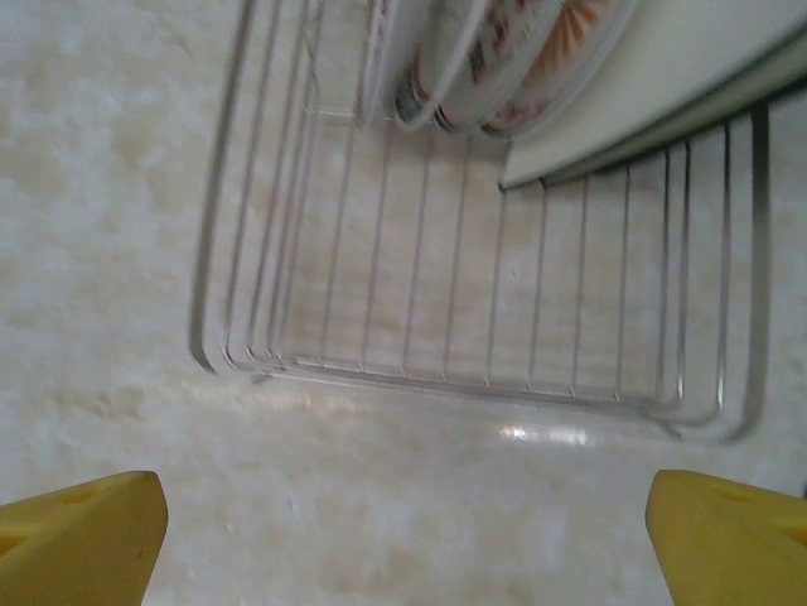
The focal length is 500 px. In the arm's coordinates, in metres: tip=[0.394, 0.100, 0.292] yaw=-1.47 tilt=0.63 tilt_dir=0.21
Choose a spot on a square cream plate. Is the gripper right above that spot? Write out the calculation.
Square cream plate: pixel (656, 89)
Going straight down, the gripper lands at: (433, 422)
Offset right in the image ≈ 0.117 m
Offset up in the image ≈ 0.168 m
Image right, in the arm's axes = (cos(yaw), sin(yaw)) = (cos(-1.47), sin(-1.47)) = (0.101, -0.995)
Image up, in the arm's axes = (-sin(yaw), cos(yaw)) = (0.995, 0.101)
Move = offset right × image right + offset up × image up = 0.117 × (0.101, -0.995) + 0.168 × (0.995, 0.101) = (0.179, -0.099) m
Goal = tip + move = (0.394, 0.100) + (0.179, -0.099) = (0.573, 0.001) m
Length of the move = √(0.179² + (-0.099)²) = 0.205 m
Lined up (within 0.02 m)? 0.205 ≥ 0.02, so no
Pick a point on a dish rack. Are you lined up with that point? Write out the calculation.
Dish rack: pixel (479, 373)
Going straight down, the gripper lands at: (433, 422)
Offset right in the image ≈ 0.035 m
Offset up in the image ≈ 0.036 m
Image right, in the arm's axes = (cos(yaw), sin(yaw)) = (cos(-1.47), sin(-1.47)) = (0.101, -0.995)
Image up, in the arm's axes = (-sin(yaw), cos(yaw)) = (0.995, 0.101)
Move = offset right × image right + offset up × image up = 0.035 × (0.101, -0.995) + 0.036 × (0.995, 0.101) = (0.039, -0.031) m
Goal = tip + move = (0.394, 0.100) + (0.039, -0.031) = (0.433, 0.069) m
Length of the move = √(0.039² + (-0.031)²) = 0.050 m
Lined up (within 0.02 m)? 0.050 ≥ 0.02, so no
